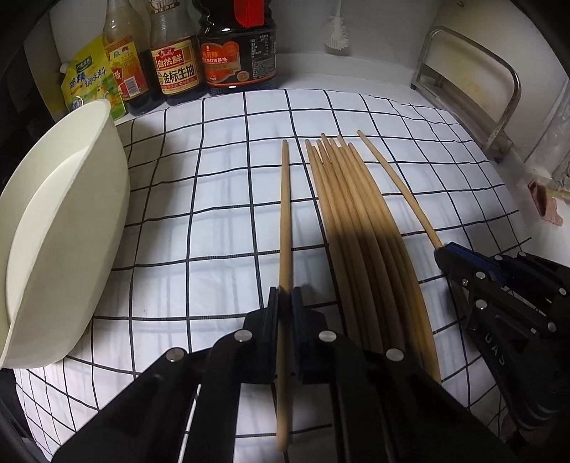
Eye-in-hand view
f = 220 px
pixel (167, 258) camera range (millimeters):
138
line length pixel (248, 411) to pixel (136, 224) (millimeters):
160
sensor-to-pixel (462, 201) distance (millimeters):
166
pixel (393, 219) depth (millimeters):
152
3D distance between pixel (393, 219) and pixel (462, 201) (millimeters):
104
